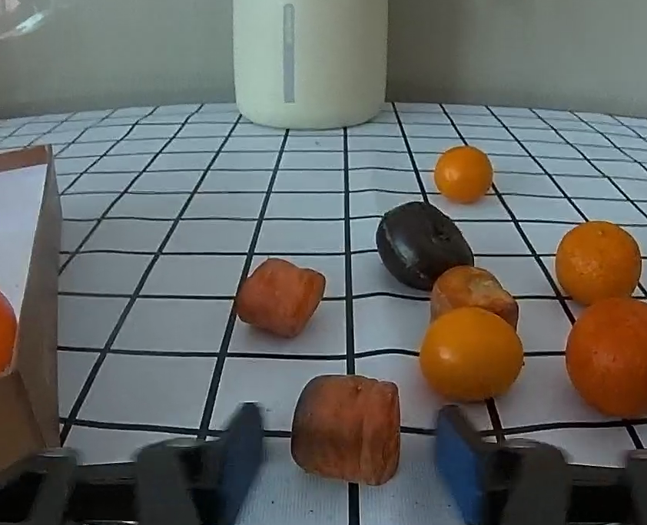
* **extra depth of pixel (x=66, y=401) over pixel (x=300, y=483):** 29 mm
* **real distance pixel (x=66, y=401) to pixel (x=548, y=516):** 169 mm
* **line length pixel (x=257, y=203) to pixel (x=300, y=483):** 208 mm
* **deeper of pixel (x=548, y=516) and pixel (x=340, y=325):** pixel (x=340, y=325)
* **estimated depth of pixel (x=257, y=203):** 338 mm
* **pixel (x=243, y=207) z distance from camera:** 331 mm
